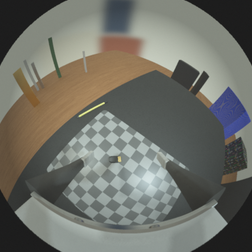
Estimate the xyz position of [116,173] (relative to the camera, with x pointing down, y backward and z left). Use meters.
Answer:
(0.139, -0.231, 0.028)

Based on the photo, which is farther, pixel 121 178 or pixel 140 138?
pixel 140 138

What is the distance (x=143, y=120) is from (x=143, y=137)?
0.234 feet

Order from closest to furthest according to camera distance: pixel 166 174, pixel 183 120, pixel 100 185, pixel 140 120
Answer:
pixel 100 185, pixel 166 174, pixel 140 120, pixel 183 120

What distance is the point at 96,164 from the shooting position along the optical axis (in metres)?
0.234

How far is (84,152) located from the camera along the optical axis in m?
0.247

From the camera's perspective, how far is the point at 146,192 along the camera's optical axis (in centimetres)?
20.6

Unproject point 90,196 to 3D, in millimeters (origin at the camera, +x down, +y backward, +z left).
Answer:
(205, -182, 103)

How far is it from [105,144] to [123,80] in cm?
220.9

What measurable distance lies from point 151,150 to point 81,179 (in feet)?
0.806

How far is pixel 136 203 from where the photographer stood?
0.608 feet

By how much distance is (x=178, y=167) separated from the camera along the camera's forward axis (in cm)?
7.8

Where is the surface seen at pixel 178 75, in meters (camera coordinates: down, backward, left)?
(-1.021, -1.319, -1.051)

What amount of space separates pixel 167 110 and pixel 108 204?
1.475 feet

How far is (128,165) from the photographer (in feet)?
0.810

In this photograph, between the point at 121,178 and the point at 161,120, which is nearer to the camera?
the point at 121,178

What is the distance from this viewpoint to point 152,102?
0.398 metres

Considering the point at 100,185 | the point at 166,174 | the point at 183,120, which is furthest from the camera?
the point at 183,120

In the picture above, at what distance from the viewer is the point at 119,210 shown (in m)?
0.170

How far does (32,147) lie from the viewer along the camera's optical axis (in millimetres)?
922

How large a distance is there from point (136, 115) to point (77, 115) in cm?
23.9

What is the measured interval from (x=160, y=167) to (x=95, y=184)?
213 mm
